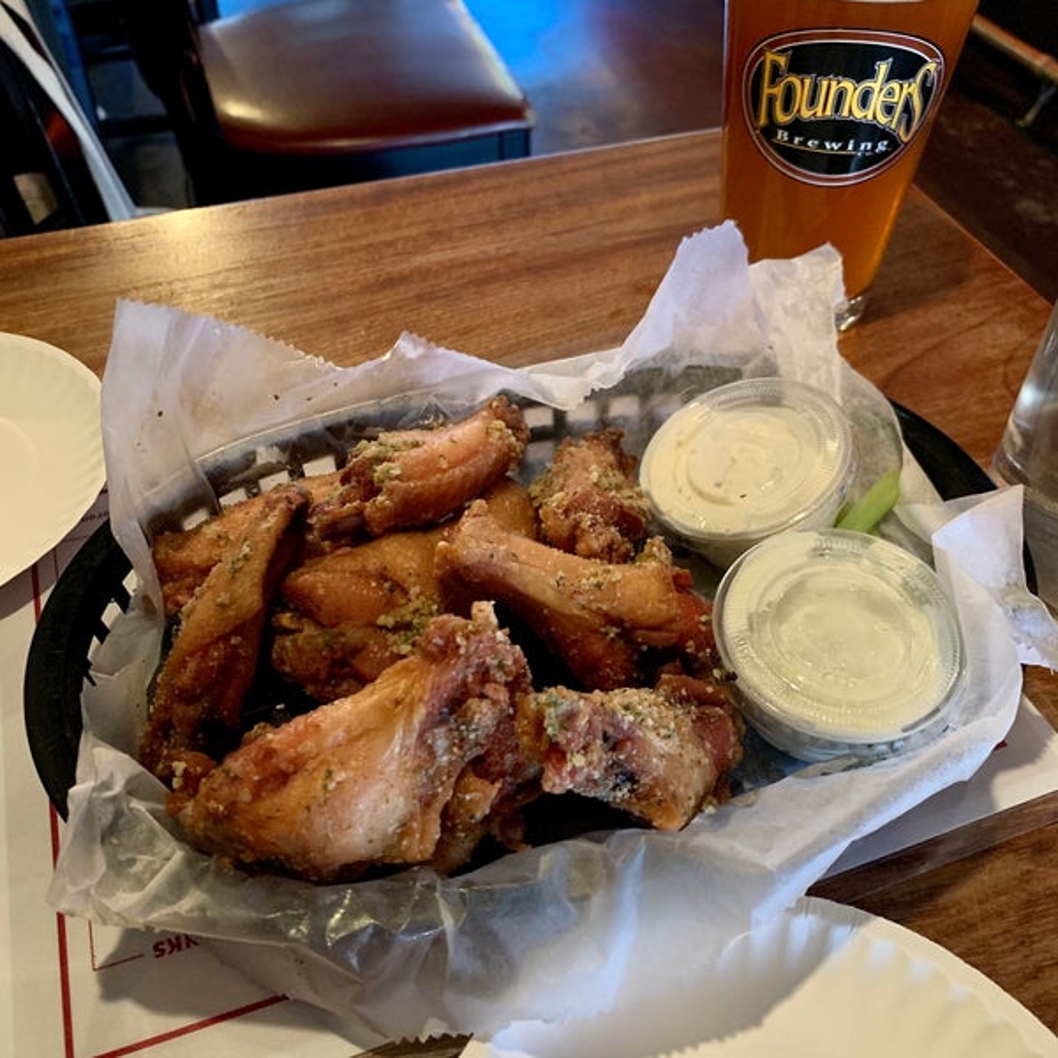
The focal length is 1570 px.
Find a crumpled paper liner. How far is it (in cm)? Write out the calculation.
Pixel: (528, 894)
Opposite edges: (69, 796), (1014, 577)
Span in pixels = √((1014 - 69)² + (796 - 577)²) = 970 px
True span ≈ 23.2 cm
Depth = focal length × true span / span in pixels = 1570 × 23.2 / 970 = 37.6 cm
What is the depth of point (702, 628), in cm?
41.3
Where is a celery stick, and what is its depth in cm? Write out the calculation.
Pixel: (871, 505)
Opposite edges: (838, 528), (898, 478)
Span in pixels = √((898 - 838)² + (528 - 478)²) = 78 px
True span ≈ 2.2 cm
Depth = focal length × true span / span in pixels = 1570 × 2.2 / 78 = 44.3 cm
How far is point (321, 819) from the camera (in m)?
0.36
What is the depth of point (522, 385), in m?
0.48
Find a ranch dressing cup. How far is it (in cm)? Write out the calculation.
Pixel: (838, 644)
Opposite edges: (723, 577), (947, 707)
Span in pixels = √((947 - 723)² + (707 - 577)²) = 259 px
True span ≈ 6.7 cm
Depth = focal length × true span / span in pixels = 1570 × 6.7 / 259 = 40.6 cm
